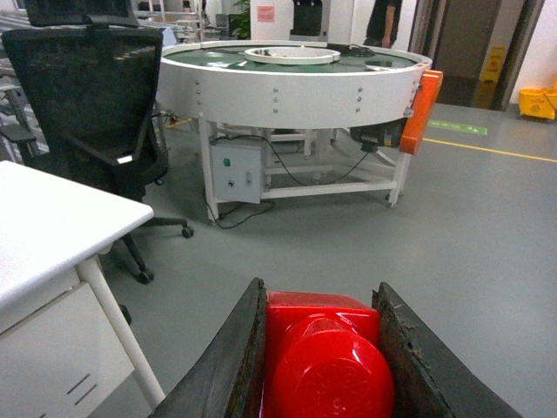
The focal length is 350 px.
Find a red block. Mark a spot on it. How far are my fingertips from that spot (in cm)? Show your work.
Where the fingertips would meet: at (314, 296), depth ≈ 10.1 cm
Red block: at (324, 357), depth ≈ 7.0 cm
Ahead = object depth − fingertip depth = 7.0 − 10.1 = -3.1 cm
Right of the fingertips ≈ -0.1 cm
Down from the fingertips ≈ 0.5 cm
Total distance = √(ahead² + right² + down²) = √((-3.1)² + (-0.1)² + 0.5²) = 3.1 cm
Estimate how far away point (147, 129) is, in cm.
149.3
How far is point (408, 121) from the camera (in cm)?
185.1
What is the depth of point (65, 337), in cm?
68.4
